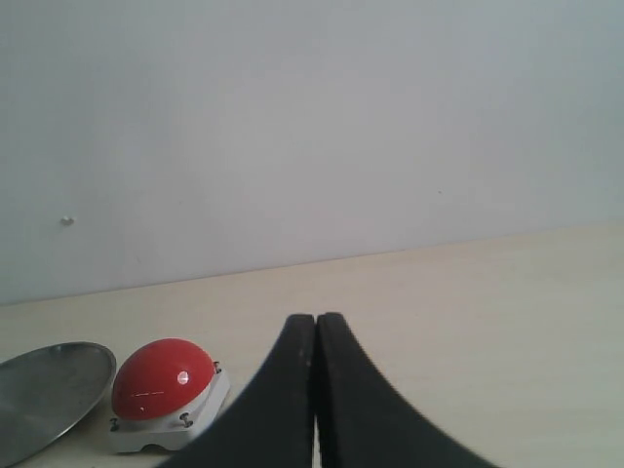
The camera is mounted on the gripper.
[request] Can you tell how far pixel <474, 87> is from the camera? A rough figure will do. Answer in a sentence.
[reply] Pixel <474, 87> has a depth from the camera of 59 centimetres.
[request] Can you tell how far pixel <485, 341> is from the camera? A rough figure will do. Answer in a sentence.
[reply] Pixel <485, 341> has a depth from the camera of 46 centimetres.
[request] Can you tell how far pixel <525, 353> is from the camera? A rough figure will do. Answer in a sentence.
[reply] Pixel <525, 353> has a depth from the camera of 44 centimetres.
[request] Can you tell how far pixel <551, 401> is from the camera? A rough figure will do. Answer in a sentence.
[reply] Pixel <551, 401> has a depth from the camera of 38 centimetres.
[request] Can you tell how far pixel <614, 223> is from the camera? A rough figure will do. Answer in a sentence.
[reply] Pixel <614, 223> has a depth from the camera of 64 centimetres.
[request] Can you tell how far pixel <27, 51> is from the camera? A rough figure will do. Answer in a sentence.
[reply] Pixel <27, 51> has a depth from the camera of 61 centimetres.
